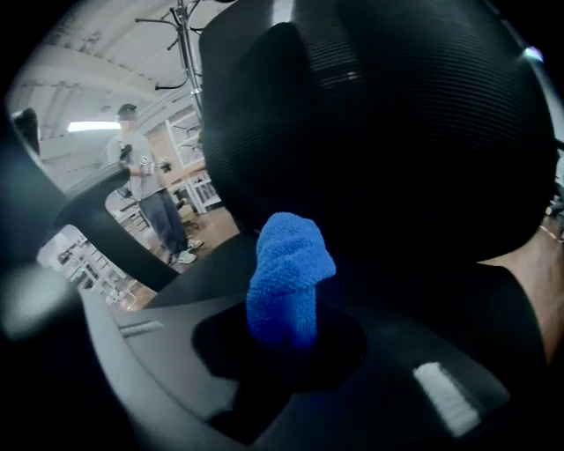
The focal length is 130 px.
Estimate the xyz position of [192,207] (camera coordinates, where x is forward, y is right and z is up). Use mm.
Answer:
(2400, -1860, 337)

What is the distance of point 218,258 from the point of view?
214 mm

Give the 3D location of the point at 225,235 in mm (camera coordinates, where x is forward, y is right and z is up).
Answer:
(1414, -655, -131)

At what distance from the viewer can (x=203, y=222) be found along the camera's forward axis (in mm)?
1993

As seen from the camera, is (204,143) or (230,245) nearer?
(204,143)

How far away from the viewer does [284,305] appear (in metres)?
0.06

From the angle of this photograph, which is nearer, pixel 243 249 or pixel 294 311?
pixel 294 311

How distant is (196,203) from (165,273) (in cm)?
274.0

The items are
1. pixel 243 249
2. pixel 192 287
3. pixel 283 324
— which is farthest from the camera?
pixel 243 249

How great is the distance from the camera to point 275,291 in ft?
0.21

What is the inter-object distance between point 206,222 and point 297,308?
2246 mm

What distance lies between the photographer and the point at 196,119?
1.89 m

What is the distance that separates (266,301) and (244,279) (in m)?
0.12

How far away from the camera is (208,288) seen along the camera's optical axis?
162 millimetres

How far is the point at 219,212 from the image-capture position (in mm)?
2129

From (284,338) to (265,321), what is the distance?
0.01 meters

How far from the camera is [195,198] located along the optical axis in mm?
2353
